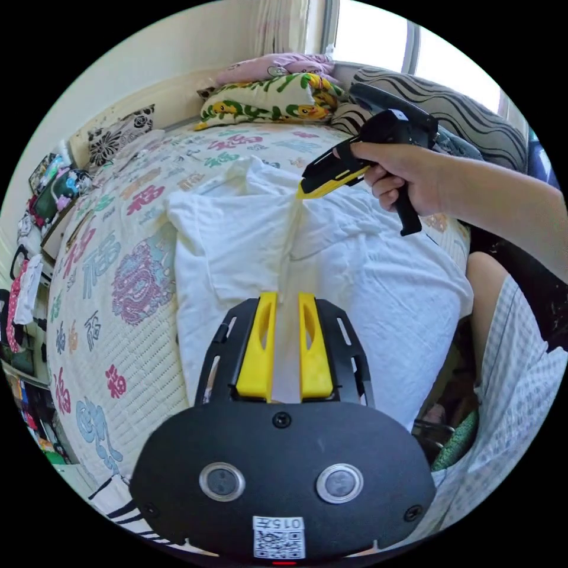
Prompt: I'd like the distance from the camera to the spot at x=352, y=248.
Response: I'd say 0.256 m.

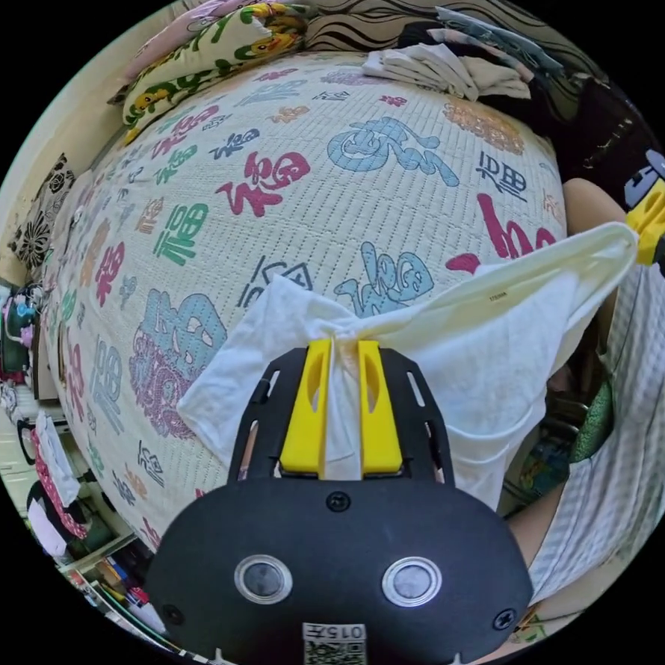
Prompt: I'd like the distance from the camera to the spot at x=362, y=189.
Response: I'd say 0.214 m.

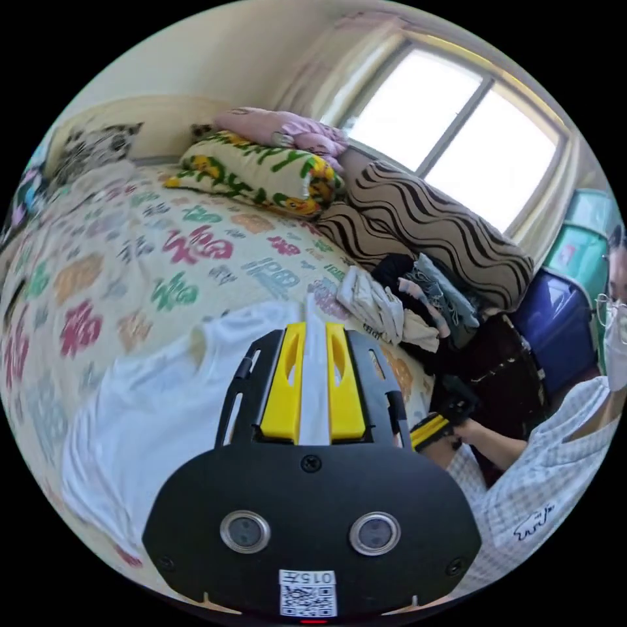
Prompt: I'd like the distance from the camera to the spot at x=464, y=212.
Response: I'd say 0.633 m.

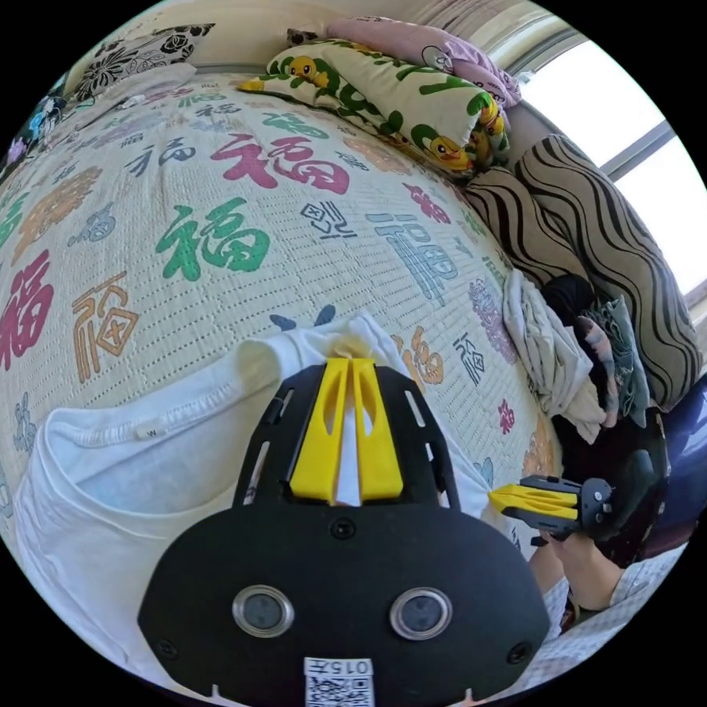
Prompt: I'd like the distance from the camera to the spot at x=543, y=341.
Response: I'd say 0.332 m.

